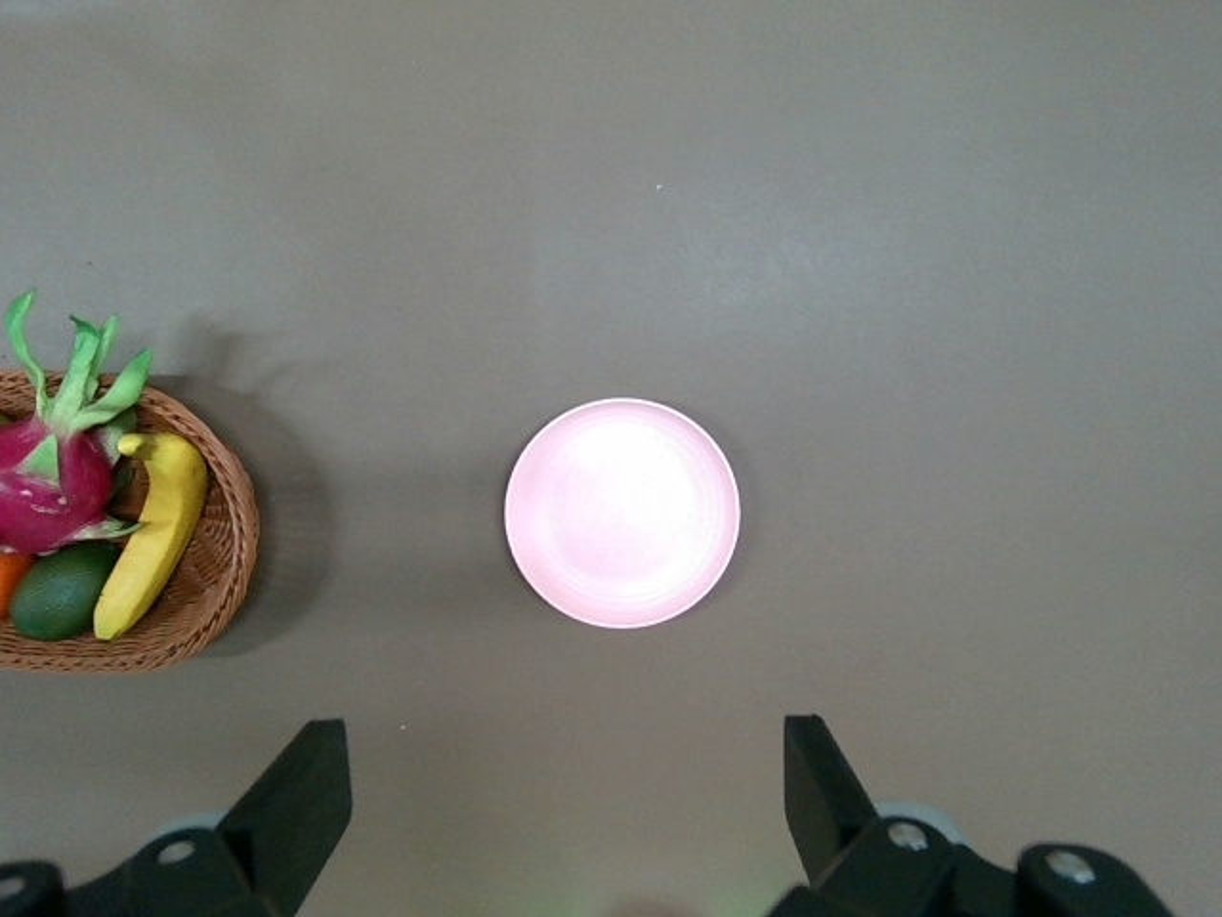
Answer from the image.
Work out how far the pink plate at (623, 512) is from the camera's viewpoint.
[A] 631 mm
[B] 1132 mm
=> [A] 631 mm
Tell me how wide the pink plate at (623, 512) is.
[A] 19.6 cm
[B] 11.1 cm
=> [A] 19.6 cm
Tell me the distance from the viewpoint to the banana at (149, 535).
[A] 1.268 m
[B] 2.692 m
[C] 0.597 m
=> [C] 0.597 m
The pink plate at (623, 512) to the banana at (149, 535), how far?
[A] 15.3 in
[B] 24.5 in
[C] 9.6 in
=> [A] 15.3 in
